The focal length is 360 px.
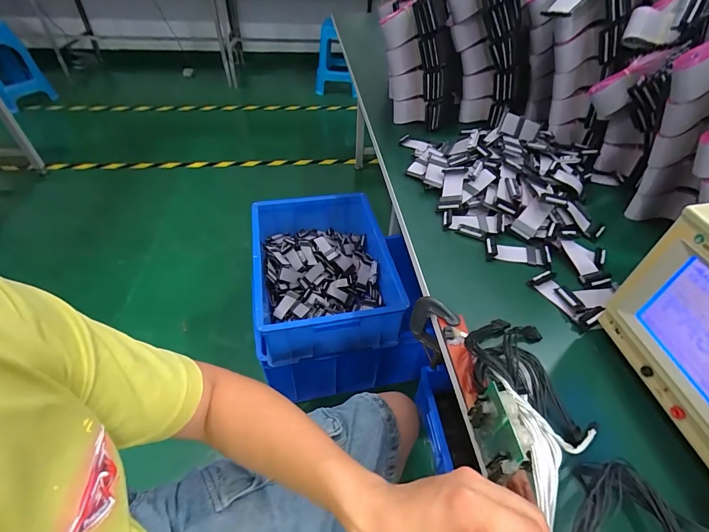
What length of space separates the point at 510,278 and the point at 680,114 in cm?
30.6

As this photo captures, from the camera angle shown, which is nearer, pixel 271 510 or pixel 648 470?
pixel 648 470

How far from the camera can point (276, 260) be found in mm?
1019

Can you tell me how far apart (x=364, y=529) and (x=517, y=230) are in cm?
45.3

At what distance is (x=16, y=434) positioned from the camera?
0.20 m

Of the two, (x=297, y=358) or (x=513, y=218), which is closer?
(x=513, y=218)

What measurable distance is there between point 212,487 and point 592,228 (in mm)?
665

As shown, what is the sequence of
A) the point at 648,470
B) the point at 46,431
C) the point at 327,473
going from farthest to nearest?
1. the point at 648,470
2. the point at 327,473
3. the point at 46,431

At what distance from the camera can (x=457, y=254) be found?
555 mm

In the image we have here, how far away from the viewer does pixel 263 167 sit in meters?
2.29

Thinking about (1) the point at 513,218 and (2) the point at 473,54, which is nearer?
(1) the point at 513,218

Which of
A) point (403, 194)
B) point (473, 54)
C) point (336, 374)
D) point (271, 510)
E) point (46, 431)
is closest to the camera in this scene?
point (46, 431)

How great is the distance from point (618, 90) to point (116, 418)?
0.83m

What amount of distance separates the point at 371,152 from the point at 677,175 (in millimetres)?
1676

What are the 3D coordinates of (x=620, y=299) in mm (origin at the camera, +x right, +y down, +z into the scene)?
(296, 37, 397)

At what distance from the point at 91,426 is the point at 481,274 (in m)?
0.48

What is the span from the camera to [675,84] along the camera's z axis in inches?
17.76

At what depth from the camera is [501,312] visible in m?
0.50

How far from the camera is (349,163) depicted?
7.197 ft

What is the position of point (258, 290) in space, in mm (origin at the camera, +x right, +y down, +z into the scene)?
(-232, 58, 866)

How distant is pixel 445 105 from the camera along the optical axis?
80.3 cm

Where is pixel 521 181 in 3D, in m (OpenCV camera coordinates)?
(0.270, -0.137, 0.578)

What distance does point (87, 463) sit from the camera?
0.807 ft
